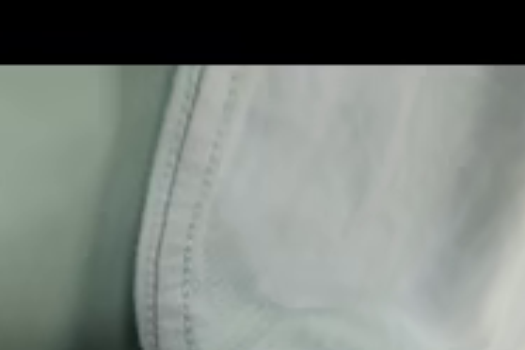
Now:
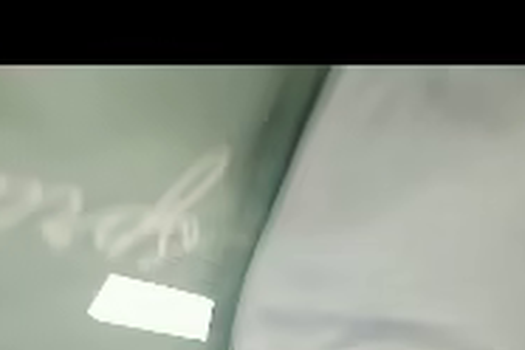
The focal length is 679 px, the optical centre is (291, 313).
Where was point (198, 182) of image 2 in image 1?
out of view
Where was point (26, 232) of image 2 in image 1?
out of view
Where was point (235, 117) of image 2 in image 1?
out of view
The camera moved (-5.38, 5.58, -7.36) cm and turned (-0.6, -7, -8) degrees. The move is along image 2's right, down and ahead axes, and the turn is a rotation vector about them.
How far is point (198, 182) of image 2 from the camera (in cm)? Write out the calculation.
Match in image 1: out of view, so can't triangulate
Depth by eye ≈ 20.2 cm
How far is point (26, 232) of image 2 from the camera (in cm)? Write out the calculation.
Match in image 1: out of view, so can't triangulate
Depth by eye ≈ 18.8 cm
